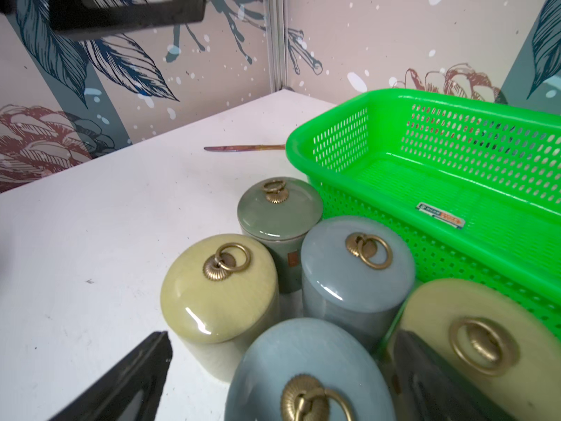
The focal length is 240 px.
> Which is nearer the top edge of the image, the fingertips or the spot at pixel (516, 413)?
The fingertips.
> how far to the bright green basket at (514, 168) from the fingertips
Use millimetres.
386 millimetres.
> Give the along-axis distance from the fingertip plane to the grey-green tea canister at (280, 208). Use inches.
4.6 inches.
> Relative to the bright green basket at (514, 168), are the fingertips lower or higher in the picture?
Lower.
